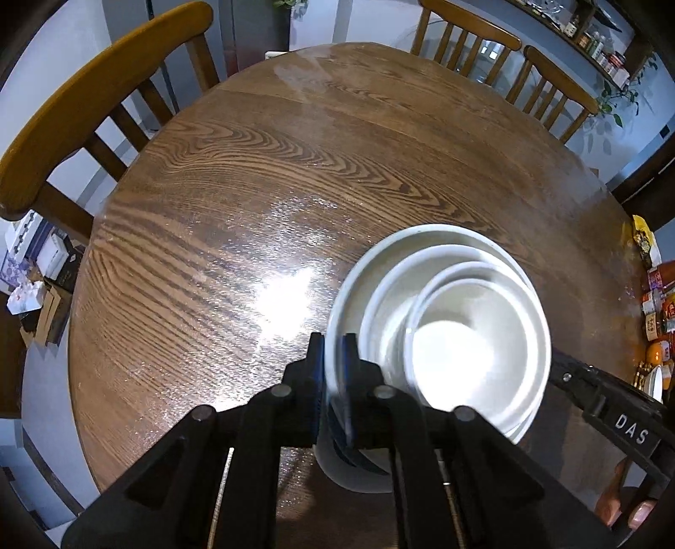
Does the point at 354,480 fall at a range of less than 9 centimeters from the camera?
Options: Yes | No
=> No
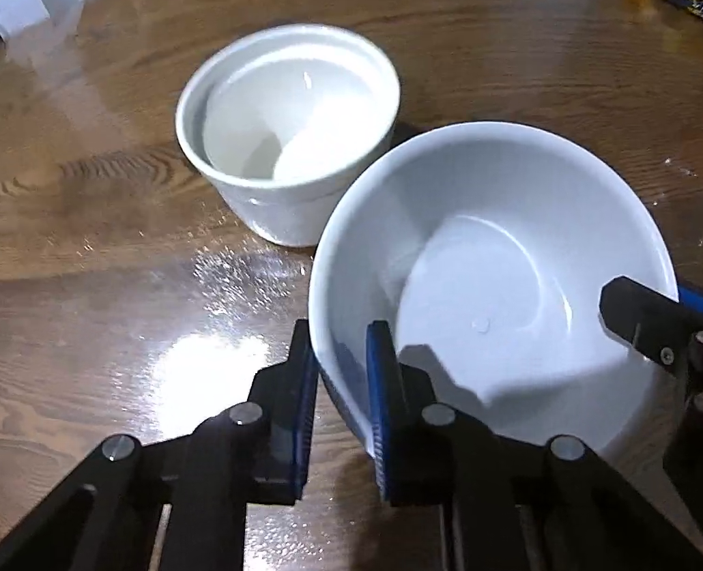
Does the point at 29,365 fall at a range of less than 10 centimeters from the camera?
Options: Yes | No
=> No
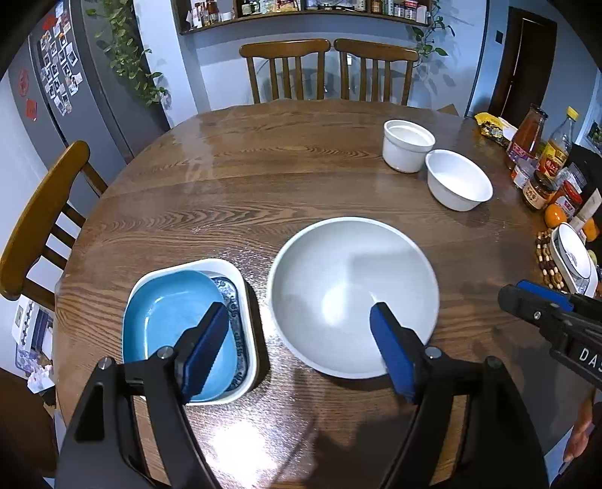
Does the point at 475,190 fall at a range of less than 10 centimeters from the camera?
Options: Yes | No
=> No
